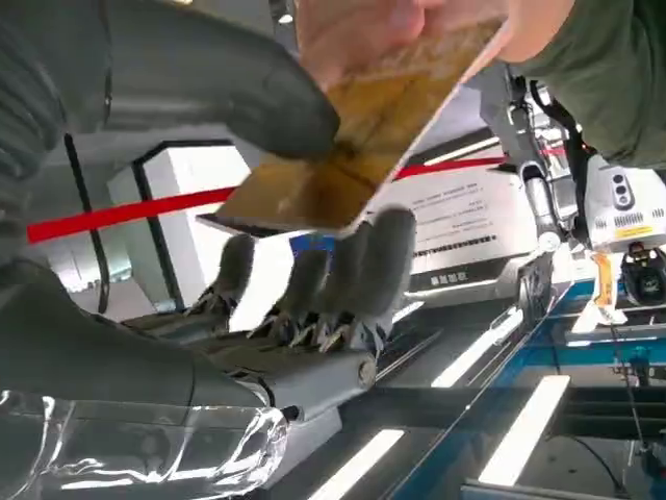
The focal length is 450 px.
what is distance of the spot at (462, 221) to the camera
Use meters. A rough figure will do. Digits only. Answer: 7.14
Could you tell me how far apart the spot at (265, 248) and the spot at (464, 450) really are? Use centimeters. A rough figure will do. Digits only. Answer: 217
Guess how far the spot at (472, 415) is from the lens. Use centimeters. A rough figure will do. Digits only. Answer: 315
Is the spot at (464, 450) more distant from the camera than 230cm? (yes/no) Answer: yes
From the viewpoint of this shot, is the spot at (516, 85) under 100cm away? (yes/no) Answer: no
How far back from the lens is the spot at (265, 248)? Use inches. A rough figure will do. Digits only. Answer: 152
